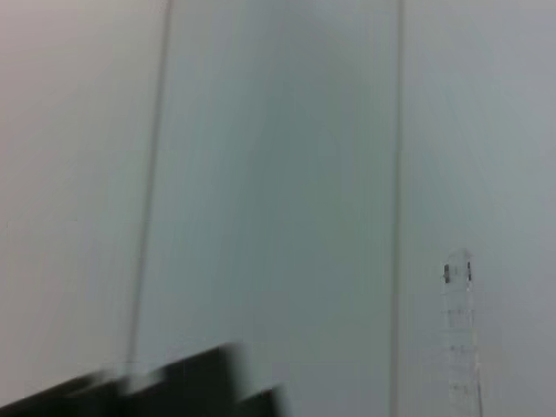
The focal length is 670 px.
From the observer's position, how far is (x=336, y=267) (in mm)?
617

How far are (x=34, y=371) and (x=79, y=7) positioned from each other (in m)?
0.456

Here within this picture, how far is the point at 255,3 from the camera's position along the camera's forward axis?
80.5 centimetres

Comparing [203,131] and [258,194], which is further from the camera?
[203,131]

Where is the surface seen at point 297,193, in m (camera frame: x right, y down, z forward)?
(0.020, -0.016, 0.677)

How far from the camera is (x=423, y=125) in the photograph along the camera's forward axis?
0.578 metres

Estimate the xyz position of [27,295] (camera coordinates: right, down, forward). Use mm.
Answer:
(-288, 100, 785)

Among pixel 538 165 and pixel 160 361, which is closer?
pixel 538 165

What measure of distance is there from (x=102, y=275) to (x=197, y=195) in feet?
0.525

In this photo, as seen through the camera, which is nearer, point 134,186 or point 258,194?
point 258,194

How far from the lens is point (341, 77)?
2.185 ft

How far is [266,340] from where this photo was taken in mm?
663

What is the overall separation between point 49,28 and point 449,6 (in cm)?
51.3

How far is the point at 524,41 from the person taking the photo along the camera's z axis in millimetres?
519

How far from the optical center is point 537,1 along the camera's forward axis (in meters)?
0.515

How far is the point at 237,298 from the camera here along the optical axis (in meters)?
0.711

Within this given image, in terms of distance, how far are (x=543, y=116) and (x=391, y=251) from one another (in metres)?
0.165
